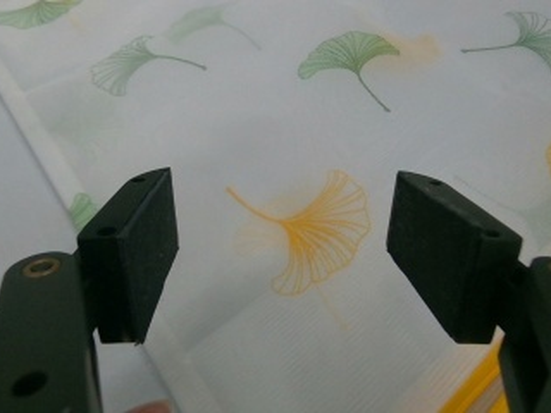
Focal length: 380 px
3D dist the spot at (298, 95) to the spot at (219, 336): 4.9 inches
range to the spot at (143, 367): 4.9 inches
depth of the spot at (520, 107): 7.4 inches
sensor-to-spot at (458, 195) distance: 3.6 inches
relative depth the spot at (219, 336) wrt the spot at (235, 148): -1.7 inches
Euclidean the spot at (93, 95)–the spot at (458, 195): 7.2 inches
